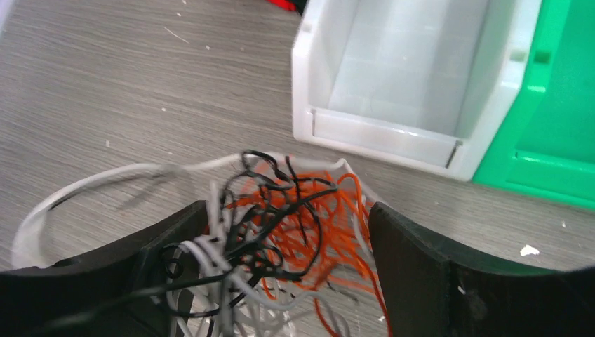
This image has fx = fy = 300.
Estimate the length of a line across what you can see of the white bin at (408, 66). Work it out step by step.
Actual size ≈ 12.1 cm
Opposite edges: (295, 39), (516, 94)
Size in pixels = √((516 − 295)² + (94 − 39)²) = 228 px
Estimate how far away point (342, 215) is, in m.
0.222
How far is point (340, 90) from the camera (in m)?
0.248
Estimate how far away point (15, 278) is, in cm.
4.6
